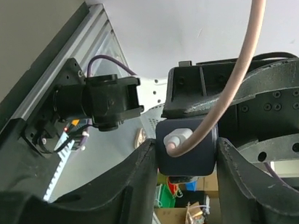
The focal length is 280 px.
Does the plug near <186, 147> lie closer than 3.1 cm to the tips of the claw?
Yes
